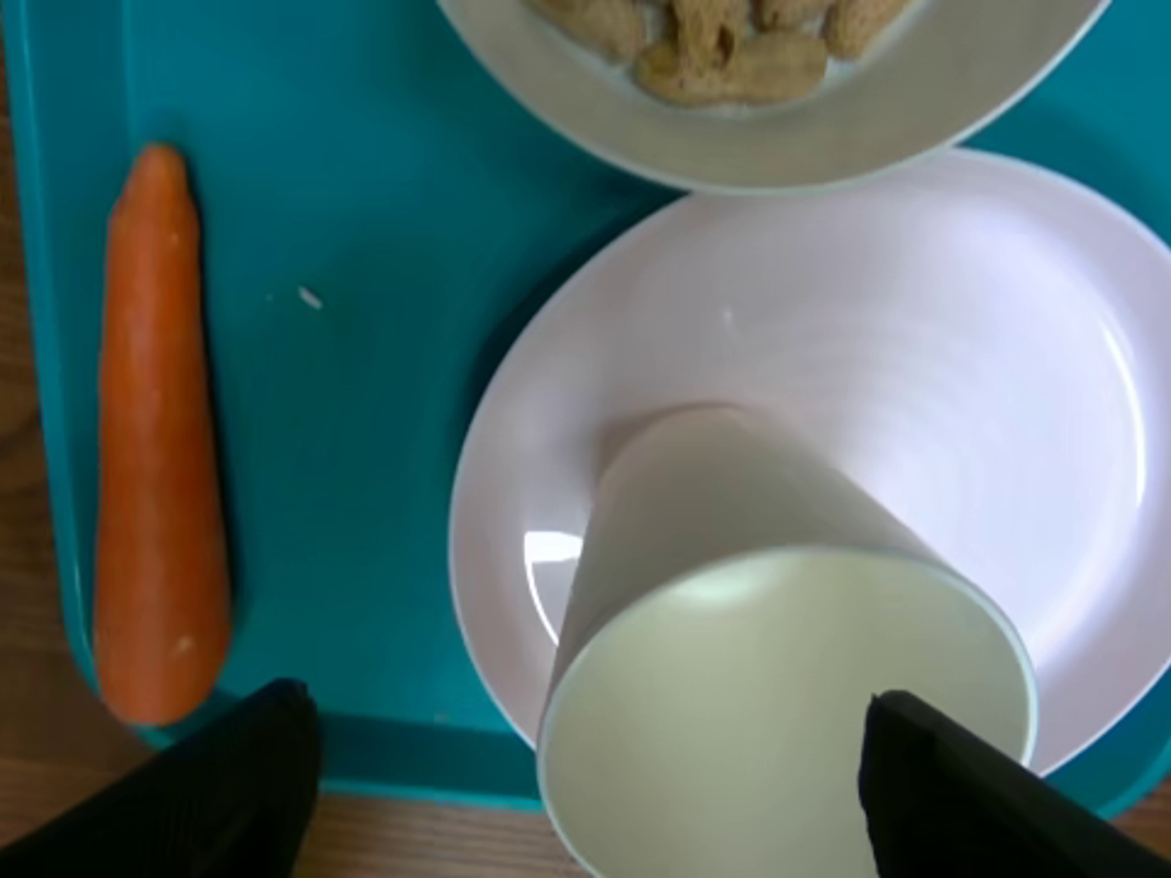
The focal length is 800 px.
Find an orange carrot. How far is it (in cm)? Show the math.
Pixel: (154, 440)
Endpoints: (163, 145), (163, 728)
Size in pixels = 728 − 145 = 583 px
True size ≈ 14.1 cm
Distance from the camera = focal length × true size / size in pixels = 800 × 14.1 / 583 = 19.3 cm
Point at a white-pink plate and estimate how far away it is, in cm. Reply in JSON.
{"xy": [981, 367], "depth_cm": 18.5}
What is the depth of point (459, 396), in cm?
19.3
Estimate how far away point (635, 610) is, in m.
0.109
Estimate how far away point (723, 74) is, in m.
0.150
